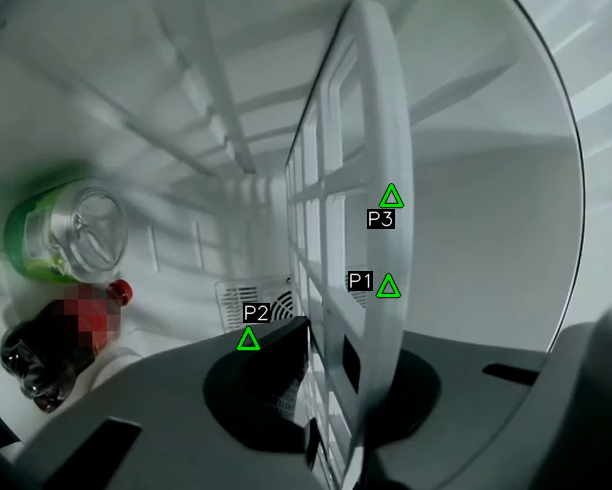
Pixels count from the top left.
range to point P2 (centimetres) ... 6.0
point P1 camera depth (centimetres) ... 3.1
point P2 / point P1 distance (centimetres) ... 5.2
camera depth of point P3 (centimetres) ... 2.8
